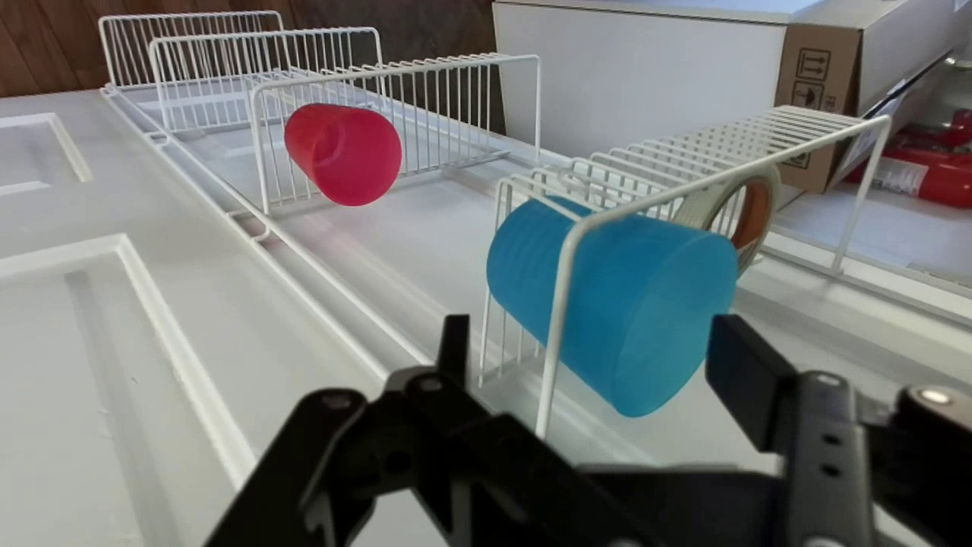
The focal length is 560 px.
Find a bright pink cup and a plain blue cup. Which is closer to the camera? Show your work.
Bright pink cup: at (342, 143), depth ≈ 44.8 cm
Plain blue cup: at (653, 279), depth ≈ 19.8 cm
Comparison: 19.8 < 44.8
Closer to the camera: plain blue cup
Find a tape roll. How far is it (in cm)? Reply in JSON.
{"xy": [696, 213], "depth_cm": 32.2}
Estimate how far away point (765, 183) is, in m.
0.364
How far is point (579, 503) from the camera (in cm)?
7.7
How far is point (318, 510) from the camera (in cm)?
8.5
